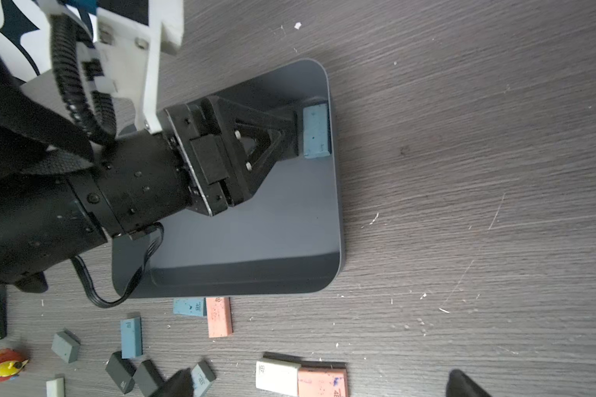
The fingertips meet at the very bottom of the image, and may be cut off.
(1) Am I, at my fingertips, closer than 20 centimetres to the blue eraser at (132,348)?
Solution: No
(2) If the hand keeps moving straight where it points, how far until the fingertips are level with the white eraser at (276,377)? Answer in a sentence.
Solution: It's 10.2 centimetres.
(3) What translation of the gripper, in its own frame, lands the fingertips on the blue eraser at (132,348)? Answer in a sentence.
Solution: In the end effector's own frame, reaching the blue eraser at (132,348) takes a move of 24.1 centimetres to the left, 17.4 centimetres down and 16.2 centimetres forward.
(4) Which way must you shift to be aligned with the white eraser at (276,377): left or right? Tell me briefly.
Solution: Left, I think.
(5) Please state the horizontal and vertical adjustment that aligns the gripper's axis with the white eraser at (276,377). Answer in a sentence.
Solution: Go 4.9 centimetres to the left and 13.8 centimetres down.
